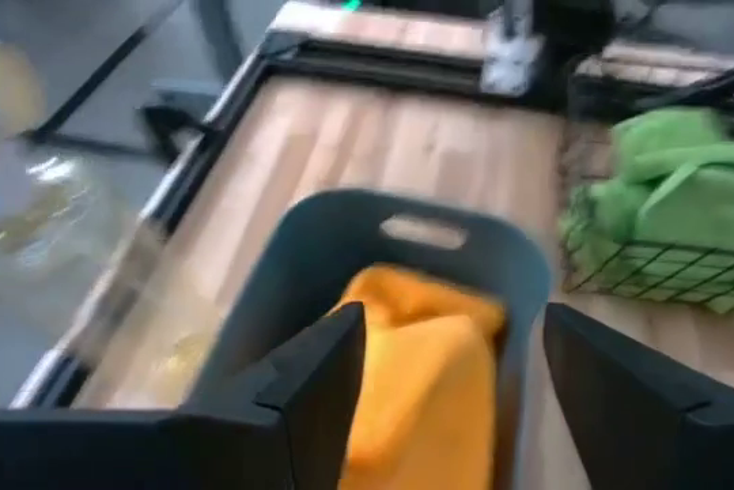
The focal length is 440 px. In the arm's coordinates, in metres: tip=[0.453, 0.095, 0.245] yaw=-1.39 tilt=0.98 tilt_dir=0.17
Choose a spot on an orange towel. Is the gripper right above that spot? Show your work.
Orange towel: pixel (422, 428)
Where the gripper would land: (437, 465)
Gap right in the picture ~ -0.009 m
Gap up in the picture ~ 0.018 m
Picture right, in the arm's axes = (cos(yaw), sin(yaw)) = (cos(-1.39), sin(-1.39)) = (0.180, -0.984)
Picture up, in the arm's axes = (-sin(yaw), cos(yaw)) = (0.984, 0.180)
Move = gap right * picture right + gap up * picture up = -0.009 * (0.180, -0.984) + 0.018 * (0.984, 0.180) = (0.016, 0.012) m
Target = tip + move = (0.453, 0.095) + (0.016, 0.012) = (0.469, 0.107) m
Distance to move = sqrt(0.016**2 + 0.012**2) = 0.02000 m
Lined up (within 0.02 m)? 0.02000 >= 0.02, so no
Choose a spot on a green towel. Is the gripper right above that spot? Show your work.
Green towel: pixel (708, 191)
Where the gripper would land: (437, 465)
Gap right in the picture ~ 0.222 m
Gap up in the picture ~ 0.195 m
Picture right, in the arm's axes = (cos(yaw), sin(yaw)) = (cos(-1.39), sin(-1.39)) = (0.180, -0.984)
Picture up, in the arm's axes = (-sin(yaw), cos(yaw)) = (0.984, 0.180)
Move = gap right * picture right + gap up * picture up = 0.222 * (0.180, -0.984) + 0.195 * (0.984, 0.180) = (0.232, -0.183) m
Target = tip + move = (0.453, 0.095) + (0.232, -0.183) = (0.685, -0.088) m
Distance to move = sqrt(0.232**2 + (-0.183)**2) = 0.295 m
Lined up (within 0.02 m)? 0.295 >= 0.02, so no
